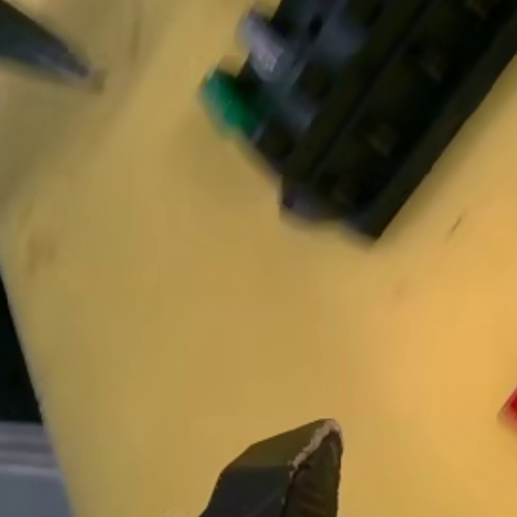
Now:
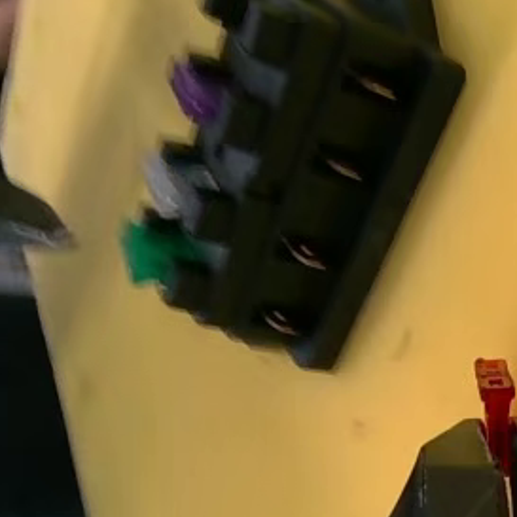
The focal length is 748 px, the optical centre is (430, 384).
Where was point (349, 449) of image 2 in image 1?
[382, 315]
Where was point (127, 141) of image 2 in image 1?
[123, 9]
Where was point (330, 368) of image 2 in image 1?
[376, 239]
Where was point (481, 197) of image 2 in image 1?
out of view
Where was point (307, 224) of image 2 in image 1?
[386, 109]
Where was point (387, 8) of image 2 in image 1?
out of view
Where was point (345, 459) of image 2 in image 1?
[377, 323]
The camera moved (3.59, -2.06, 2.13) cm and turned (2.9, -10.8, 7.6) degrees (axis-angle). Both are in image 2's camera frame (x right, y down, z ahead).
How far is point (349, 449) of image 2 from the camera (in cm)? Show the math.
Same point in image 1: (382, 315)
Lens distortion: small
Corrected for the turn = (382, 315) rotated by (-2.9, 10.8, -7.6) degrees = (517, 350)
Shift in x = 517 - 349 = 168 px
Pixels from centre = 517 - 430 = 87 px
Depth = (focal length * move right - pixels from centre * move ahead) / shift = (748 * 3.59 - 87 * 2.13) / 168 = (2685.32 - 185.31) / 168 = 2500.01 / 168 = 14.9 cm
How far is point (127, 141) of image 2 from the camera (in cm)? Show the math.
Same point in image 1: (123, 9)
Lens distortion: too large to triangulate
Depth ≈ 27.3 cm
